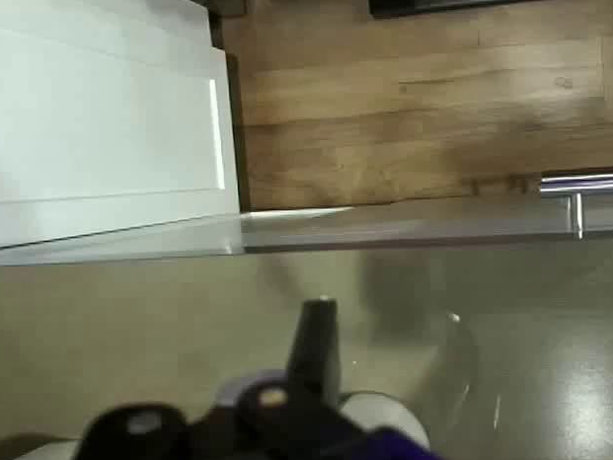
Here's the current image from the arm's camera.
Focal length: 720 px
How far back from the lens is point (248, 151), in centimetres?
145.2 cm
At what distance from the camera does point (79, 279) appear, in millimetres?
467 mm
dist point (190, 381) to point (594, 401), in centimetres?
23.8 cm
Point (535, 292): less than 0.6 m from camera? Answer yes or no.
yes
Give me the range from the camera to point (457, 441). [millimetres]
400 mm
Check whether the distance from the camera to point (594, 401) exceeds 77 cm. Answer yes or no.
no
